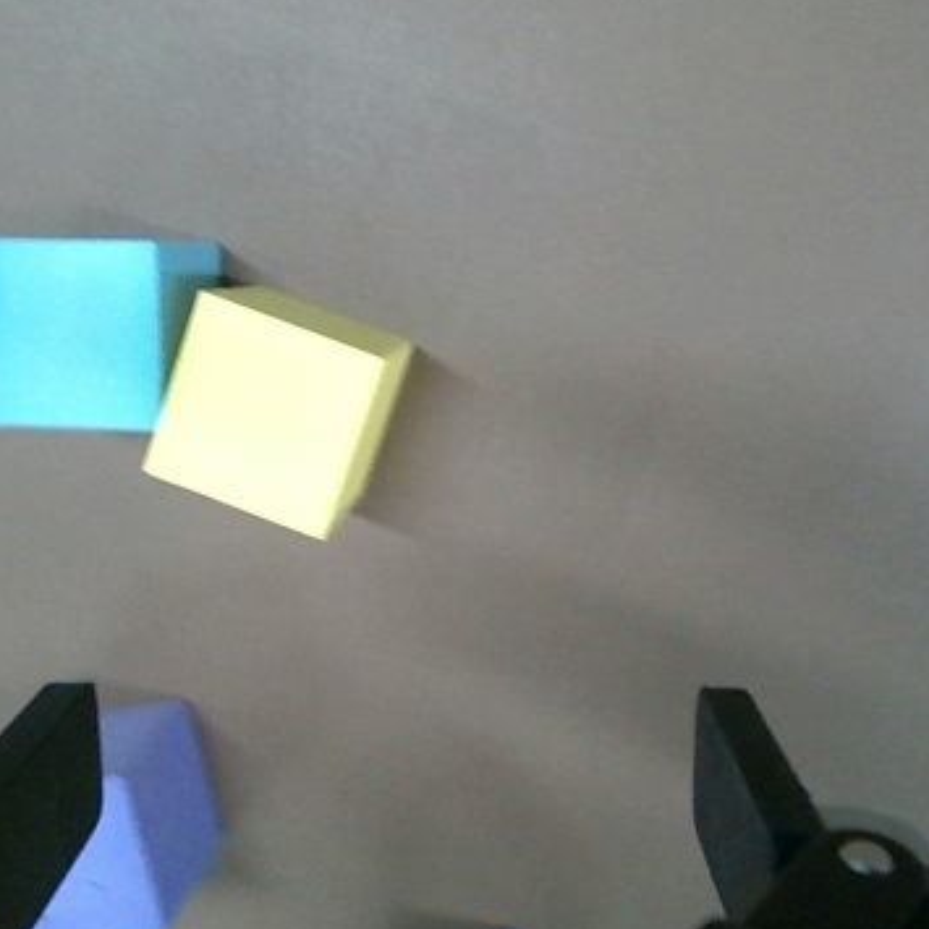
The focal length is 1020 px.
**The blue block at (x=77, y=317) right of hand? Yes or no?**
no

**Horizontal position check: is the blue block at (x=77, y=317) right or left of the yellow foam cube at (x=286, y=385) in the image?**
left

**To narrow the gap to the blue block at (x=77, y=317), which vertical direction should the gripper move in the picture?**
up

